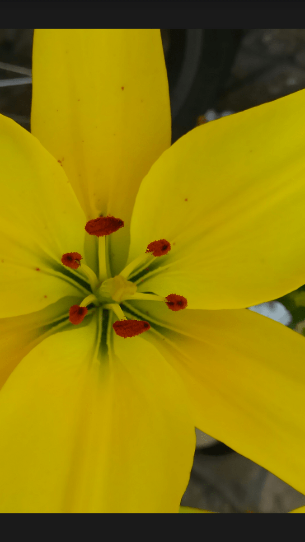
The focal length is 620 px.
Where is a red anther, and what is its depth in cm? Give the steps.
Pixel: (103, 225)
Opposite edges: (84, 228), (123, 222)
Size in the image = √((123 − 84)² + (228 − 222)²) = 39 px
Actual size ≈ 1.2 cm
Distance from the camera = focal length × actual size ÷ size in the image = 620 × 1.2 ÷ 39 = 19.1 cm
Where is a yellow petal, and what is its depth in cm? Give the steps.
Pixel: (102, 113)
Opposite edges: (89, 29), (120, 269)
Size in the image = √((120 − 89)² + (269 − 29)²) = 242 px
Actual size ≈ 7.5 cm
Distance from the camera = focal length × actual size ÷ size in the image = 620 × 7.5 ÷ 242 = 19.2 cm
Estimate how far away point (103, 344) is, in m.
0.198
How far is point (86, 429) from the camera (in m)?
0.180
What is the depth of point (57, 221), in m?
0.185
